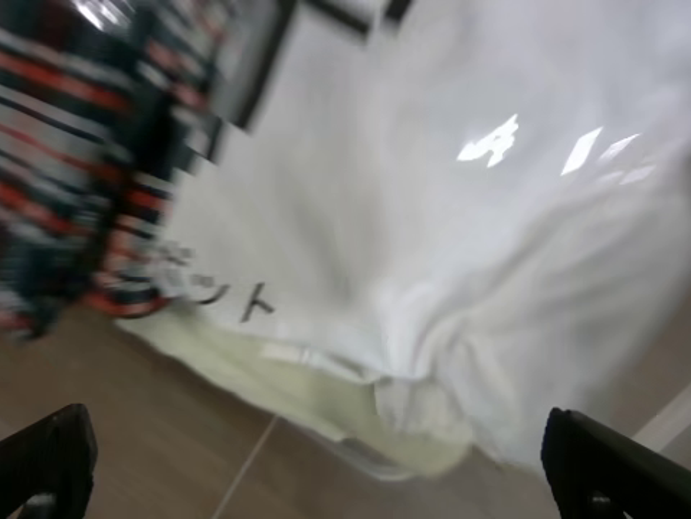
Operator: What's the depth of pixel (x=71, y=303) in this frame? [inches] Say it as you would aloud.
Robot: six inches
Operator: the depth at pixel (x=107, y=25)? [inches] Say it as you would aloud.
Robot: five inches
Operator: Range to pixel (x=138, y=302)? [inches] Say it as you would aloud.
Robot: six inches
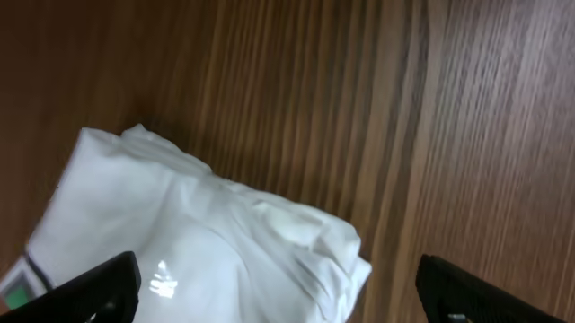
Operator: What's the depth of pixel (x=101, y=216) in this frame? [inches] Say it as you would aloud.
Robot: six inches
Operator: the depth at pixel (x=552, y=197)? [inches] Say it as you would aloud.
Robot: seven inches
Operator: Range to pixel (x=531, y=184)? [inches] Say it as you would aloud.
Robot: seven inches
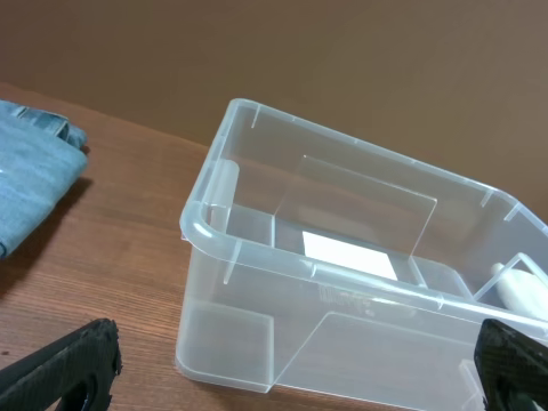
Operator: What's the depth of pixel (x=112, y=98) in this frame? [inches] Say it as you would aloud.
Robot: twenty-two inches
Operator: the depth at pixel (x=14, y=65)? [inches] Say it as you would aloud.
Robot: twenty-two inches
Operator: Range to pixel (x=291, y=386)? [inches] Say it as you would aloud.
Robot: eleven inches
